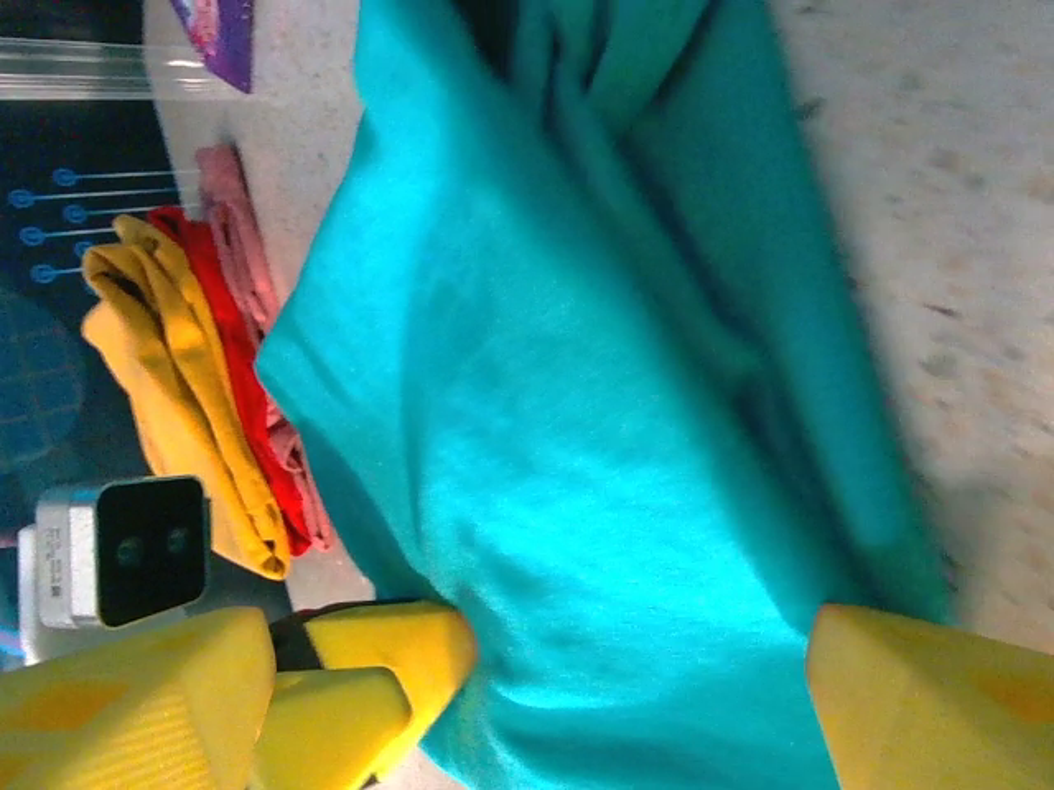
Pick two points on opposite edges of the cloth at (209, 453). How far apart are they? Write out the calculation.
Physical span ≈ 19.9 cm
Edges: (110, 244), (267, 576)
Span in the image = √((267 − 110)² + (576 − 244)²) = 367 px
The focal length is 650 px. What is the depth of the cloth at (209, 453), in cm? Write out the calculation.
Distance = focal length × physical span ÷ span in the image = 650 × 19.9 ÷ 367 = 35.2 cm
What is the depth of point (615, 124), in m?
0.108
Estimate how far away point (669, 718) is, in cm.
12.7
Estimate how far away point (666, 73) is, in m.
0.099
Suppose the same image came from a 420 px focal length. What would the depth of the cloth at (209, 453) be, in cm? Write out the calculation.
Distance = focal length × physical span ÷ span in the image = 420 × 19.9 ÷ 367 = 22.8 cm
